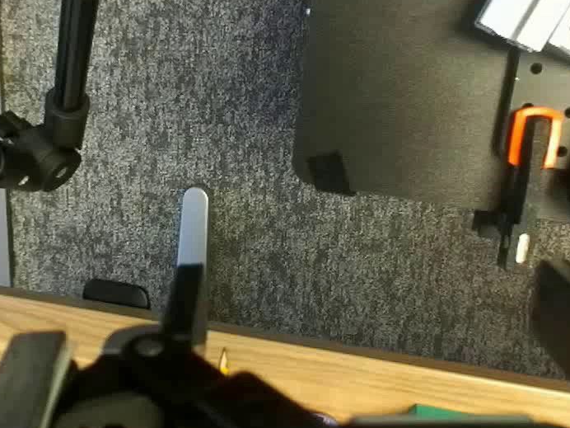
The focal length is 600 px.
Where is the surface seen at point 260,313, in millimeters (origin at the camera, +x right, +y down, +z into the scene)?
(-56, 228, 1376)

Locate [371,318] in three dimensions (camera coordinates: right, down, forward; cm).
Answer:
(18.9, 22.9, 132.4)

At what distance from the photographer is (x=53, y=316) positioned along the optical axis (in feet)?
1.920

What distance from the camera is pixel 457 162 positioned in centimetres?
44.6

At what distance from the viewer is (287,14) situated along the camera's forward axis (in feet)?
3.972

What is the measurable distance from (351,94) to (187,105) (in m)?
0.898

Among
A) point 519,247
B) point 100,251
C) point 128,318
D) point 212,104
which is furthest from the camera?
point 100,251

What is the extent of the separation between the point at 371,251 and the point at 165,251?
469 millimetres

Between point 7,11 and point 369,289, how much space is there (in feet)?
3.286

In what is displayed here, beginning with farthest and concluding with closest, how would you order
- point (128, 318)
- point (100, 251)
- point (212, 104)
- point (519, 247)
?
point (100, 251) → point (212, 104) → point (128, 318) → point (519, 247)

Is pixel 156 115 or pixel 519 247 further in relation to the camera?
pixel 156 115

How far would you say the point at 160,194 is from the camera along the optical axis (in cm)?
135.9

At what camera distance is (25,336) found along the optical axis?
10.8 cm

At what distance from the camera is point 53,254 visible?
144.8 cm

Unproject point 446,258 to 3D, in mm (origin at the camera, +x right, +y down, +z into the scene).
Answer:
(334, 92, 1263)

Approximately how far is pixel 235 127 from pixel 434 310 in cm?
57.4

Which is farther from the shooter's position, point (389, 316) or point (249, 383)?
point (389, 316)

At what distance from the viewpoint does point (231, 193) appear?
132.6 cm

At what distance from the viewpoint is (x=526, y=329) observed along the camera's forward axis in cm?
126.1

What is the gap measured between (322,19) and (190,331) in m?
0.364

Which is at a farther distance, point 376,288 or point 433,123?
point 376,288

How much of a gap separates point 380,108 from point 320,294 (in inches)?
36.40

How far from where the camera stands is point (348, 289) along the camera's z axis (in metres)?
1.321
